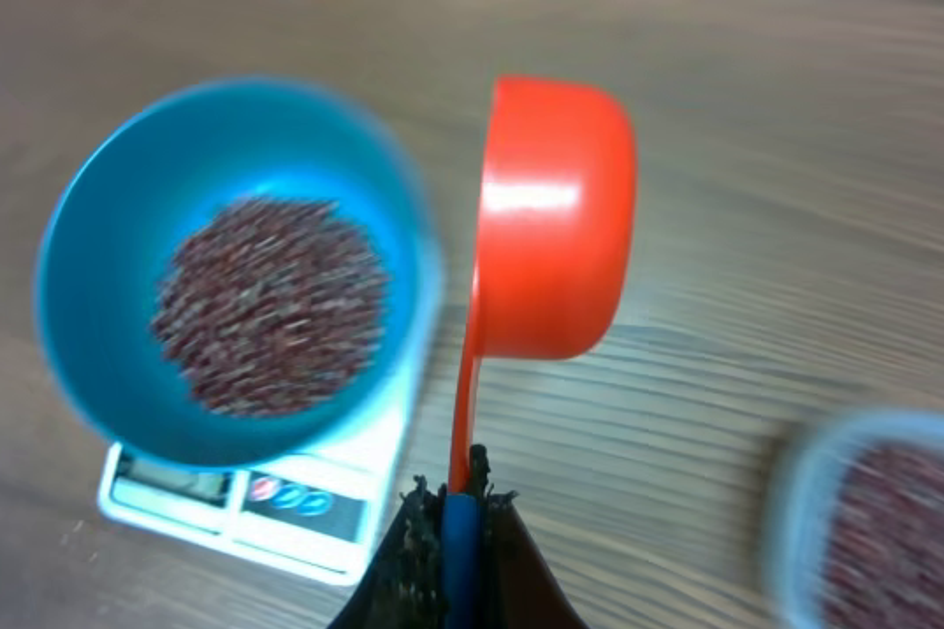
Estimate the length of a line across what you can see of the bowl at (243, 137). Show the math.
Real size ≈ 17.2 cm
Edges: (51, 363), (417, 180)
Size in the image = √((417 - 51)² + (363 - 180)²) = 409 px
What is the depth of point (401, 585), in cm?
6.2
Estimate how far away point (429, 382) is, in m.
0.33
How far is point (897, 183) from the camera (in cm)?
33.5
